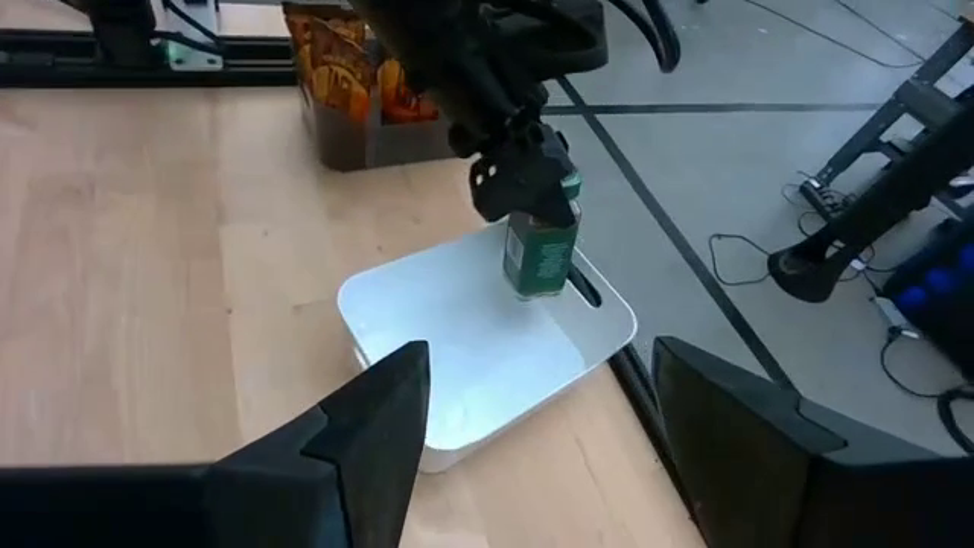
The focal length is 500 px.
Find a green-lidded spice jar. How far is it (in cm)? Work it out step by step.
Location: (539, 248)
Edges: (508, 231), (576, 237)
Size in the image = sqrt((576 - 508)**2 + (237 - 231)**2) = 68 px
Real size ~ 4.9 cm
Distance = focal length * real size / size in the image = 500 * 4.9 / 68 = 36.0 cm
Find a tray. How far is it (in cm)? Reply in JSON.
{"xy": [515, 347], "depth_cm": 41.5}
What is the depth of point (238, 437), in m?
0.337
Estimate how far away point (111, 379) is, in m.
0.340
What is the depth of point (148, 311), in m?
0.376
